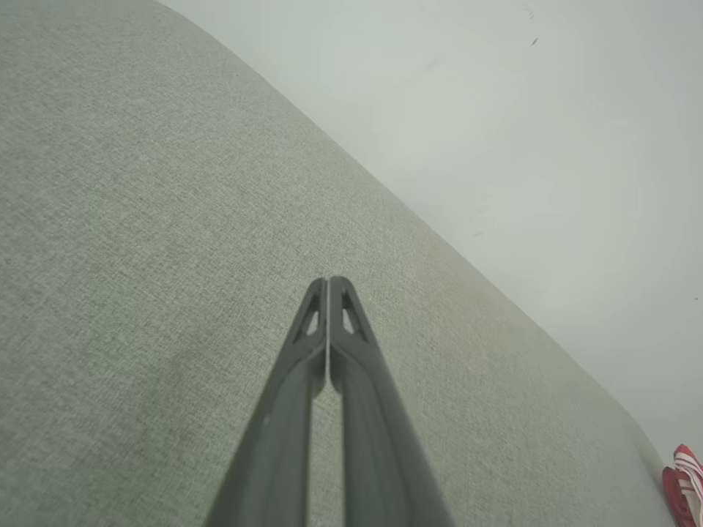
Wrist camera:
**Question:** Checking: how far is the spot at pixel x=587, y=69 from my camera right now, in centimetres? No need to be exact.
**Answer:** I'd say 52 cm.

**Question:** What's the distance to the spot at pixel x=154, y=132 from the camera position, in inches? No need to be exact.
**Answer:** It's about 9 in away.

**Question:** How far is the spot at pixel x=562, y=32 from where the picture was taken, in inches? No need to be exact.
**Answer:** I'd estimate 20 in.

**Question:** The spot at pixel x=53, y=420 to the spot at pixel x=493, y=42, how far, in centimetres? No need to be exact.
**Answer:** It comes to 62 cm.

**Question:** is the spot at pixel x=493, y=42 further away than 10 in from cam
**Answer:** Yes

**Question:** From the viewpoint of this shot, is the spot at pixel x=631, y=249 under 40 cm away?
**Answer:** No

